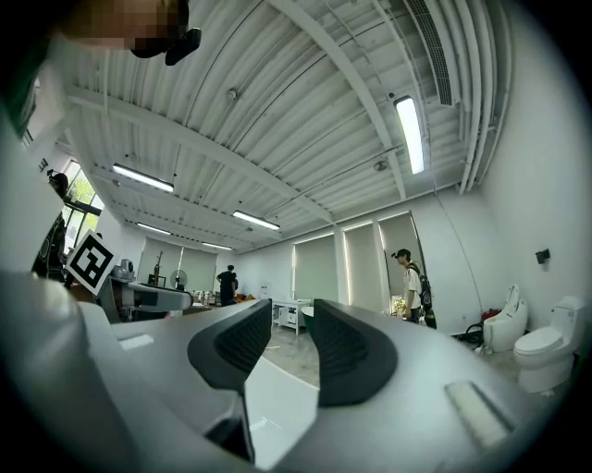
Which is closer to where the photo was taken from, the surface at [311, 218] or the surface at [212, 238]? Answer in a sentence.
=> Depth-wise, of the surface at [311, 218] and the surface at [212, 238], the nearer is the surface at [311, 218].
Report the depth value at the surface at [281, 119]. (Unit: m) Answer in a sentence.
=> The distance from the camera to the surface at [281, 119] is 1.35 m.
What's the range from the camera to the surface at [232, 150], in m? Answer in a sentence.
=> Along the camera's viewing axis, the surface at [232, 150] is 1.73 m out.
